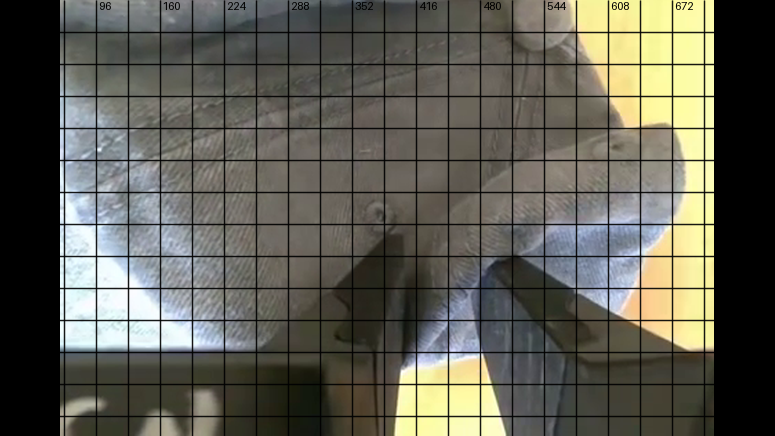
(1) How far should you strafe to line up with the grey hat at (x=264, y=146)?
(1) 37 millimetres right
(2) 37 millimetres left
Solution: 2
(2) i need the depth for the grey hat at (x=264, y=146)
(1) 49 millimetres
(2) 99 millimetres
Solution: 2
